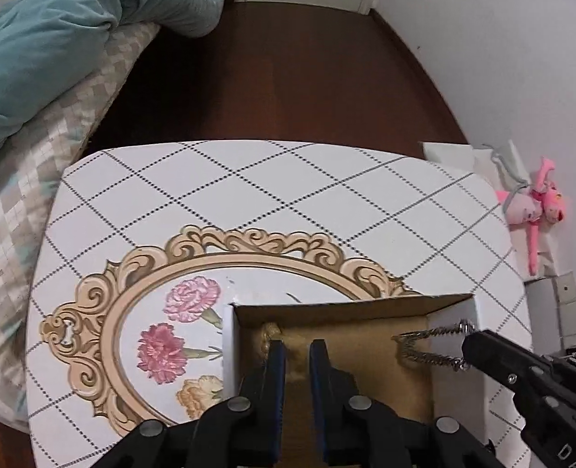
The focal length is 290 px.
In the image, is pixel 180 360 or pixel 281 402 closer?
pixel 281 402

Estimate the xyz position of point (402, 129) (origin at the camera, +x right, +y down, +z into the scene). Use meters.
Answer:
(0.457, -0.437, 1.043)

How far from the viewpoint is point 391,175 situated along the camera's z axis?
30.7 cm

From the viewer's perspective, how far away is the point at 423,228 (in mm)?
282

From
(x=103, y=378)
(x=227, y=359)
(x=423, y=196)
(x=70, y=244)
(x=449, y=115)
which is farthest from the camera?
(x=449, y=115)

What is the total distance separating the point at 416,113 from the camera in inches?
43.69

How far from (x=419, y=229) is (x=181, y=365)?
0.868 feet

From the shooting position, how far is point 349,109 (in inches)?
40.99

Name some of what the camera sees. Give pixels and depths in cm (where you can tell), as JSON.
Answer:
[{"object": "silver chain bracelet", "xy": [432, 346]}, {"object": "open white cardboard box", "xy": [457, 393], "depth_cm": 17.5}]

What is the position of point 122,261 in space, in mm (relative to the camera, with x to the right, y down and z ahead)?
(-151, 20, 229)

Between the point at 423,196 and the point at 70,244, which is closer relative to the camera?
the point at 70,244

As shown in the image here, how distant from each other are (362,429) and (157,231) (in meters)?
0.24

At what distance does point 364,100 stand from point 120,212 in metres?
1.11

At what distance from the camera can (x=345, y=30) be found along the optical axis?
1411mm

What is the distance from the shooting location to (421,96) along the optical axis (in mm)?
1186

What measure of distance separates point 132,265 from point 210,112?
0.86 m

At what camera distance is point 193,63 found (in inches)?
42.28

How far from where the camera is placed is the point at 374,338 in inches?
8.80
